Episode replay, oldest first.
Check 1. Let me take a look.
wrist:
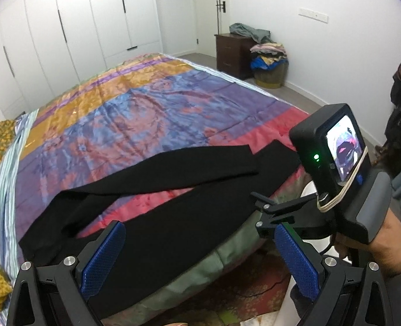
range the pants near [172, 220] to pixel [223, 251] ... 14.2 cm
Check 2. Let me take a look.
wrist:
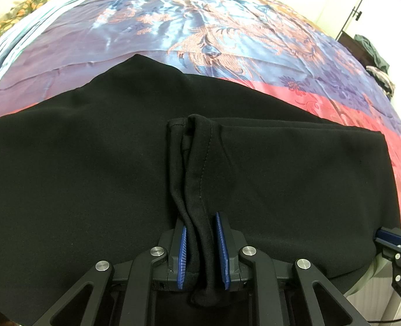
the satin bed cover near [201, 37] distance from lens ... 25.7 cm
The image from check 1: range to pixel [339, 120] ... 11.8 cm
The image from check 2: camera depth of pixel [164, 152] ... 12.2 cm
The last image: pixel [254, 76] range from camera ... 21.6 cm
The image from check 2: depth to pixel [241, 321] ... 7.8 cm
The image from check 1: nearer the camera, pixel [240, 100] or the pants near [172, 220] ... The pants near [172, 220]
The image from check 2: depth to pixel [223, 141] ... 13.1 cm
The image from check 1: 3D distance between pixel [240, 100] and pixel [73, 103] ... 109.9 cm
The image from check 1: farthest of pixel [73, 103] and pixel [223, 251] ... Pixel [73, 103]
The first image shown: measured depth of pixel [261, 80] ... 184.5 cm
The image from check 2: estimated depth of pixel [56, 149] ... 10.3 cm
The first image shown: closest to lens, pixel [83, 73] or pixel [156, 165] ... Pixel [156, 165]
